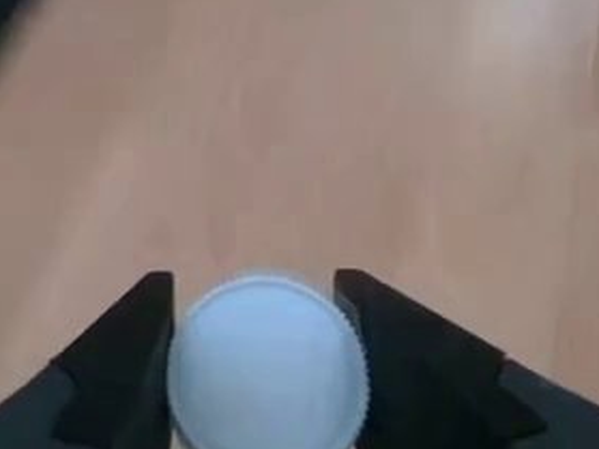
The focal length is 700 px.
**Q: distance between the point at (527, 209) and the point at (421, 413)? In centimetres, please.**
Around 15.1cm.

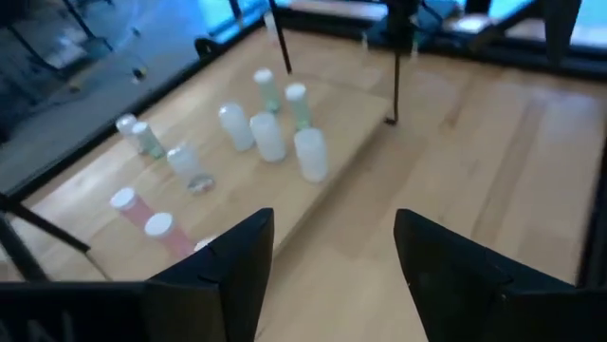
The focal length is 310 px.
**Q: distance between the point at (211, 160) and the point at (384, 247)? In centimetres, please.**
Around 25.9cm.

